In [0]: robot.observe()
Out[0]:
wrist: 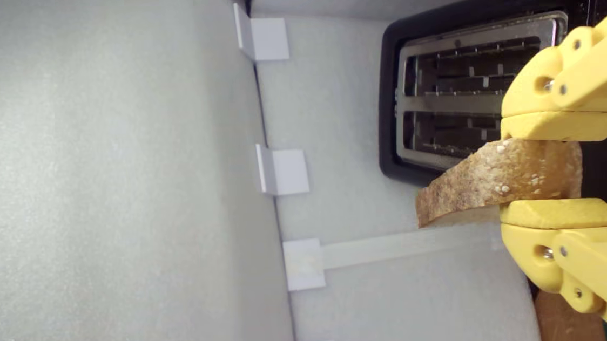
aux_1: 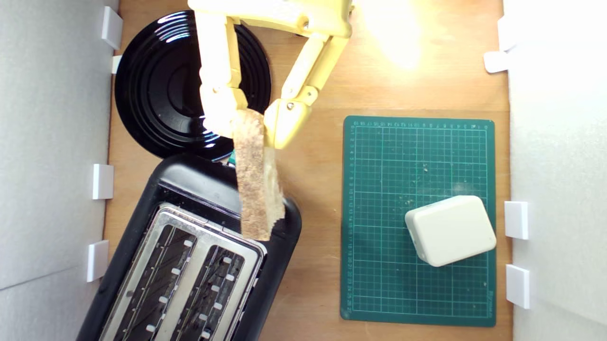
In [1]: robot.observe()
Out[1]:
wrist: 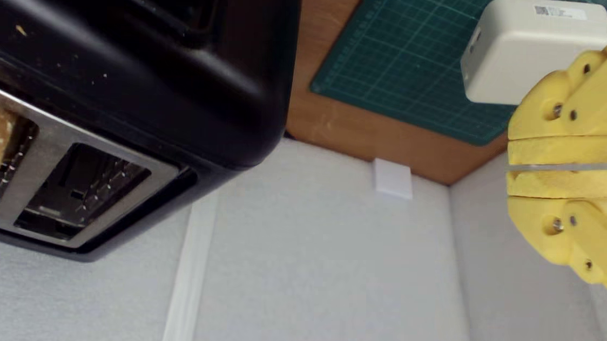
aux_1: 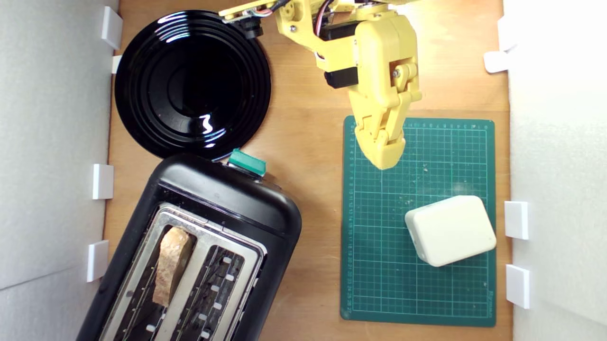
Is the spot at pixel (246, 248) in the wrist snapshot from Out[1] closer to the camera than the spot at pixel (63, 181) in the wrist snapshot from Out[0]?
no
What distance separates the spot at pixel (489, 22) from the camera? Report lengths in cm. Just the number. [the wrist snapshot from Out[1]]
48.7
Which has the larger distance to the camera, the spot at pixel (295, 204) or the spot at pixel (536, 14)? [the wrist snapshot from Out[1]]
spot at pixel (295, 204)
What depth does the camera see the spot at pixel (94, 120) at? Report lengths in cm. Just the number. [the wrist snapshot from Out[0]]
38.9
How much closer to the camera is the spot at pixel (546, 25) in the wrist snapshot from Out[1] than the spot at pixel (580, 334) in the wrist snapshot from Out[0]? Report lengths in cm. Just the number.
20.3
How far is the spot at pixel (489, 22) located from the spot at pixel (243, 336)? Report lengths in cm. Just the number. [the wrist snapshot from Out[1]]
50.5
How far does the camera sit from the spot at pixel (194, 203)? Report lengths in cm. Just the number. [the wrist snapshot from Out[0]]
46.6
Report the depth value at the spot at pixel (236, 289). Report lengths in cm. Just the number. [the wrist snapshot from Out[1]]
57.1
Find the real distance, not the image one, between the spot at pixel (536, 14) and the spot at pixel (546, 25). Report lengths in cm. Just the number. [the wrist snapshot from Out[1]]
1.9
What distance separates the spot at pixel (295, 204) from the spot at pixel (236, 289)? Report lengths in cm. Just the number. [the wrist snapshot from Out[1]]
17.2
